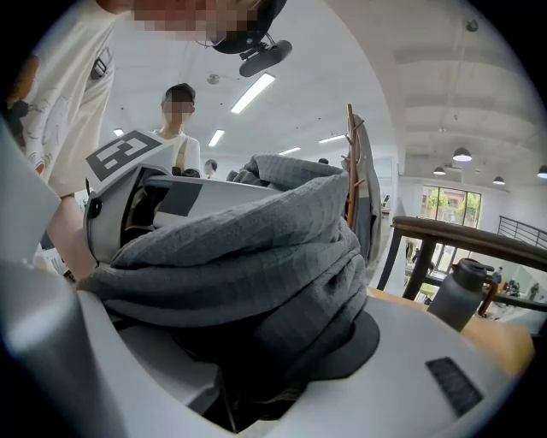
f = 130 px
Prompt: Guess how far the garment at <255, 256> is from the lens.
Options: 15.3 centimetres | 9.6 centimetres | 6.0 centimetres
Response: 6.0 centimetres

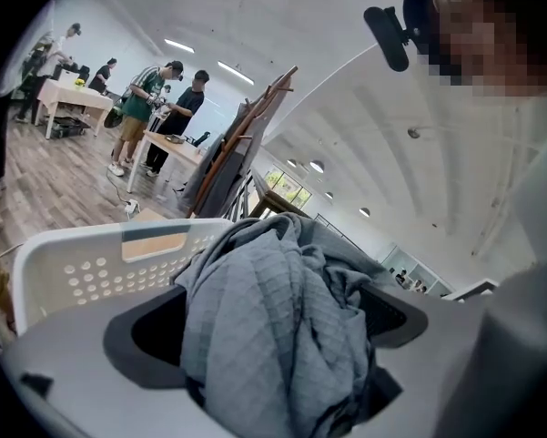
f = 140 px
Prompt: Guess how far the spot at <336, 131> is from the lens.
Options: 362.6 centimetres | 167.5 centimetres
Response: 362.6 centimetres

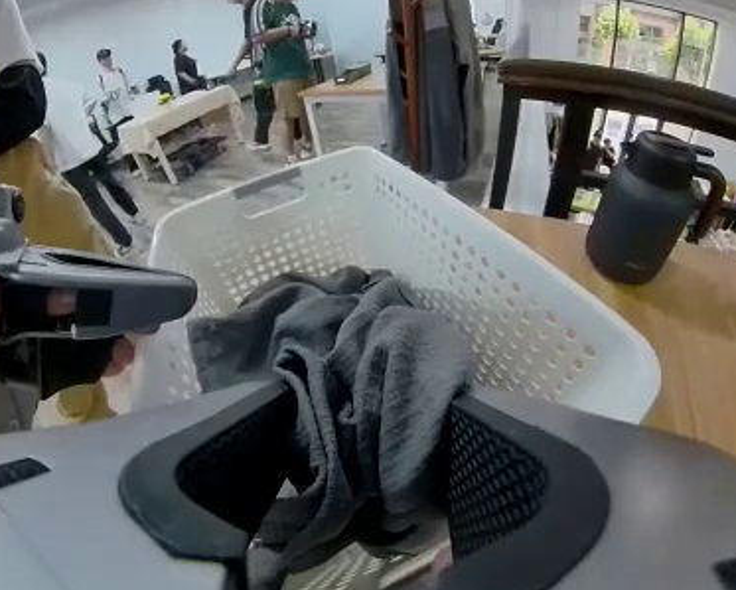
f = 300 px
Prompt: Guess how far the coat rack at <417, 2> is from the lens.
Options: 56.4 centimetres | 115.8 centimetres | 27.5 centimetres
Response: 56.4 centimetres

